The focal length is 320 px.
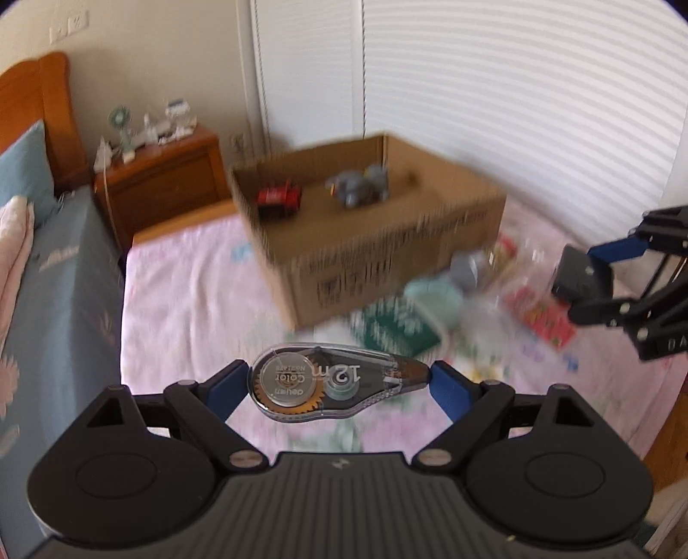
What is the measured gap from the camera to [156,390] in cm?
23.6

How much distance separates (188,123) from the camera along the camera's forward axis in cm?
107.8

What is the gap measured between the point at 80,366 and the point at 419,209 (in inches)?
21.62

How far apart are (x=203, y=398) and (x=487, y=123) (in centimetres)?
65.1

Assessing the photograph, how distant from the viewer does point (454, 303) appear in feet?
0.886

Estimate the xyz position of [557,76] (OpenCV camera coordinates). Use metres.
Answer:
(0.361, -0.354, 0.353)

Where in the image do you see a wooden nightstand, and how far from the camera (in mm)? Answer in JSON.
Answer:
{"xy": [164, 181], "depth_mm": 942}

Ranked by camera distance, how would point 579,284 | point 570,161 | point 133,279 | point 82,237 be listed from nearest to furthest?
point 579,284 < point 133,279 < point 570,161 < point 82,237

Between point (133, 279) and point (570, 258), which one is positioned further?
point (133, 279)

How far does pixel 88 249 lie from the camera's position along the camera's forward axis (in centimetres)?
62.3

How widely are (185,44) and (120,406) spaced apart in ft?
4.968

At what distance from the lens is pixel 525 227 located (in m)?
0.380

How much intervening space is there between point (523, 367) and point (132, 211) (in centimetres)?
116.5

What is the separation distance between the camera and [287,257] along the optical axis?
0.329 m

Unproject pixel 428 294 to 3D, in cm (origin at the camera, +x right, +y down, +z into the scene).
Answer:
(7.8, 0.5, 27.8)

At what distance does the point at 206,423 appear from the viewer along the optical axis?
2.81 inches

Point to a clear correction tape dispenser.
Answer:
(336, 385)

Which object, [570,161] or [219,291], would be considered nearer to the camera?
[219,291]

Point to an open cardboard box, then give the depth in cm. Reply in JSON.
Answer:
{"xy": [387, 241], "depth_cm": 25.5}

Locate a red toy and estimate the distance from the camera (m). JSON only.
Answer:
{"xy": [280, 199], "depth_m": 0.369}

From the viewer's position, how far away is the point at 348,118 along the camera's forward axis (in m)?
0.881
